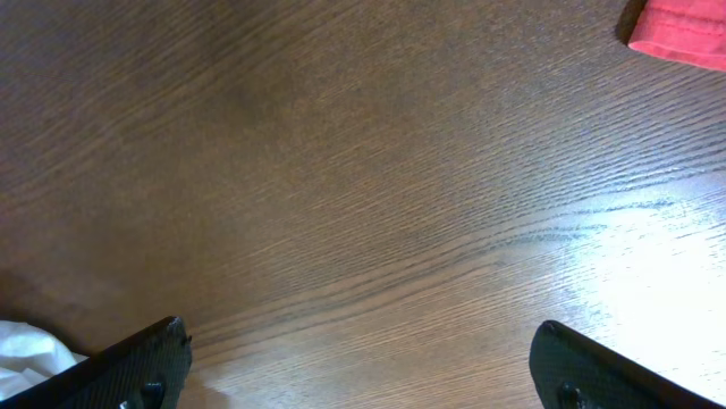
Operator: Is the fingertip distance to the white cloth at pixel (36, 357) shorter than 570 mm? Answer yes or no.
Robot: Yes.
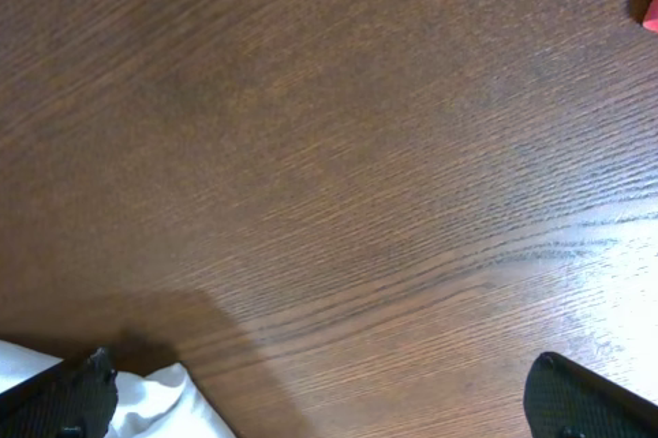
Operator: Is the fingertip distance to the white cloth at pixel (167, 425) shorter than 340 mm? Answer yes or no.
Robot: Yes.
